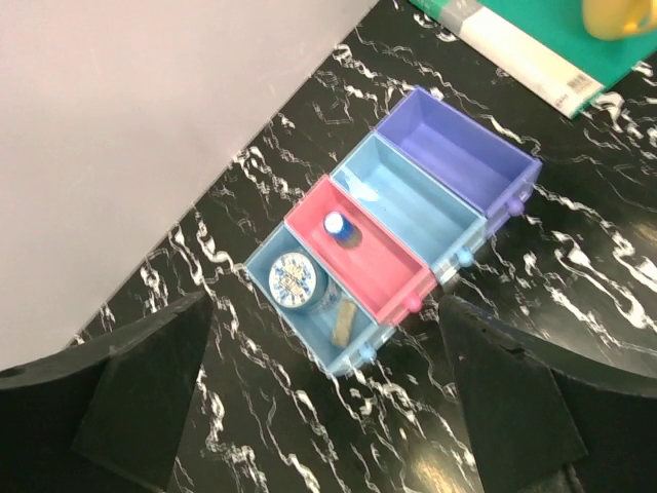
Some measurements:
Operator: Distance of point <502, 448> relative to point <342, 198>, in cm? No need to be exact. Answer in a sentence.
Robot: The distance separating point <342, 198> and point <502, 448> is roughly 43cm.
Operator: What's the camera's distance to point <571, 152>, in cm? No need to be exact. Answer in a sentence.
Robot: From the viewpoint of this photo, point <571, 152> is 45cm away.
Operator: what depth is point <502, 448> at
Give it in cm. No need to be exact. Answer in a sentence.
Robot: Point <502, 448> lies at roughly 10cm from the camera.
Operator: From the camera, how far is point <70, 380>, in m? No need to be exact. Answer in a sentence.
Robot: The camera sees point <70, 380> at a depth of 0.07m.
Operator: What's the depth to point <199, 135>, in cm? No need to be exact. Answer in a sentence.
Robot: The camera is separated from point <199, 135> by 55cm.
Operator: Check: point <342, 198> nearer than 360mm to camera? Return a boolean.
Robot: False
